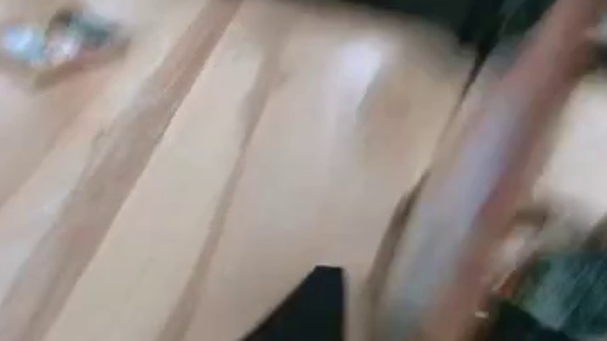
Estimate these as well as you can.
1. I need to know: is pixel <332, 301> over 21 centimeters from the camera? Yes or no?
No
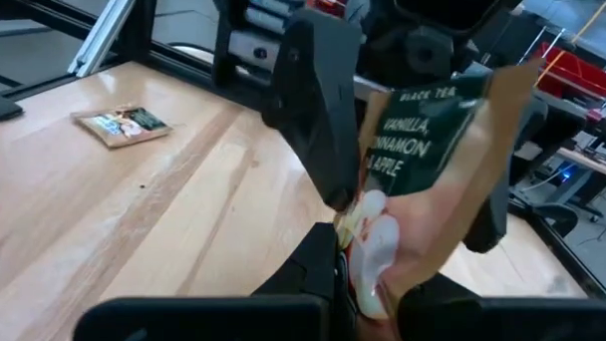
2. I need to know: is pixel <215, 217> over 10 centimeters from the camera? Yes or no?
Yes
